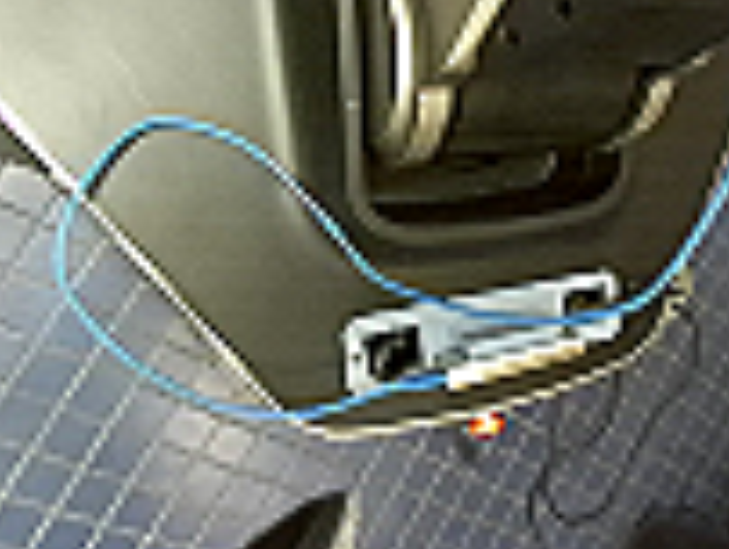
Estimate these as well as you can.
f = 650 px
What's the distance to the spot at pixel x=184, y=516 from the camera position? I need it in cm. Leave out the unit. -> 76.2
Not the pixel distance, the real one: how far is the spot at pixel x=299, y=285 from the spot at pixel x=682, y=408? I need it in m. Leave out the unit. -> 0.889
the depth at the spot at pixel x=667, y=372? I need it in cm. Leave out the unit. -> 101.2
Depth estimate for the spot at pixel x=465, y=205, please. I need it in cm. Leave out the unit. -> 46.0
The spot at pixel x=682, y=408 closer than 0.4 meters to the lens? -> no
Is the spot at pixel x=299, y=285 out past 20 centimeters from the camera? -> yes
